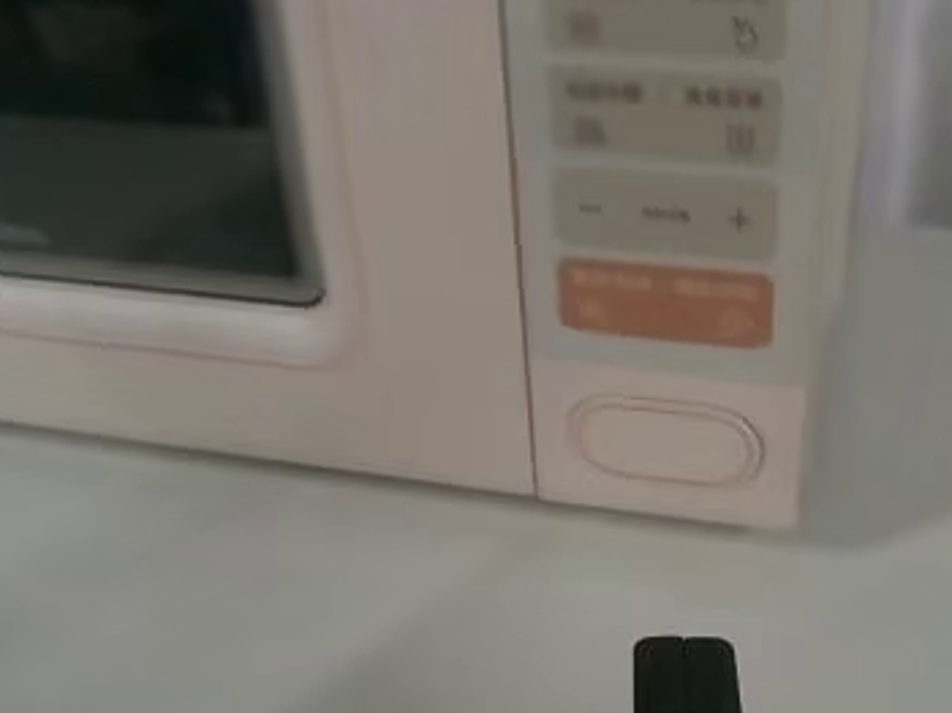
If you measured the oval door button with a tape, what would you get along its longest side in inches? approximately 2.2 inches
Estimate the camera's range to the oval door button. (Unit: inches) approximately 12.4 inches
